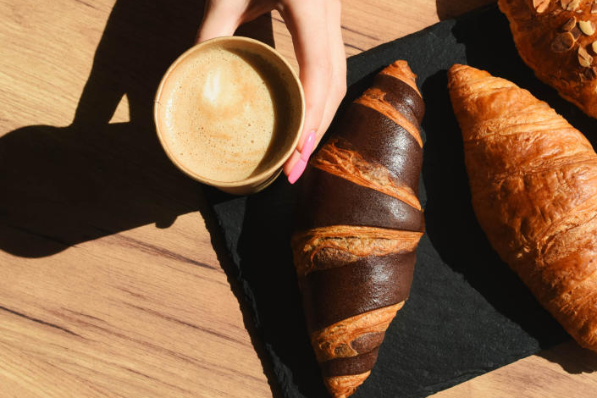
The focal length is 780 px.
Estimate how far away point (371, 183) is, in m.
0.408
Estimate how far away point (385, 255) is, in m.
0.407
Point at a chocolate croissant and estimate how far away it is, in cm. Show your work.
Pixel: (361, 228)
Opposite edges: (333, 395), (393, 63)
Size in the image = sqrt((393 - 333)^2 + (395 - 63)^2) = 337 px
True size ≈ 17.7 cm
Distance = focal length * true size / size in the image = 780 * 17.7 / 337 = 41.0 cm
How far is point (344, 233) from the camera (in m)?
0.405
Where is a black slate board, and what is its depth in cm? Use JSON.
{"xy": [459, 251], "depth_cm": 43.2}
